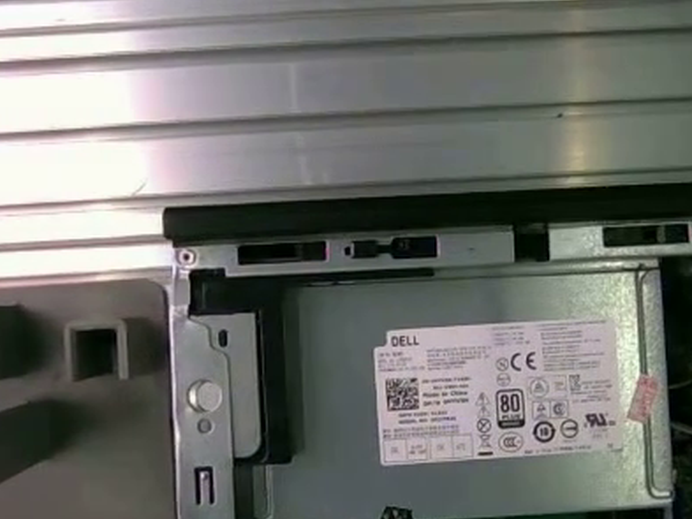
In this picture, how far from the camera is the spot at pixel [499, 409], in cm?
21.9
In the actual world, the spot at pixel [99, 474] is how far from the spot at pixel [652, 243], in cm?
29.2
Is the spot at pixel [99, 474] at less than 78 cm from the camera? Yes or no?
yes
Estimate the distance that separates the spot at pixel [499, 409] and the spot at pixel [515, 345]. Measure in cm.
2.1
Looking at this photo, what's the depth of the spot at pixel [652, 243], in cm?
21.5
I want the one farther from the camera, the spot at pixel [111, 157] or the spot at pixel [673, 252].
spot at pixel [111, 157]
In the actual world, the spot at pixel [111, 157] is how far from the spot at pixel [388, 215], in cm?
22.2
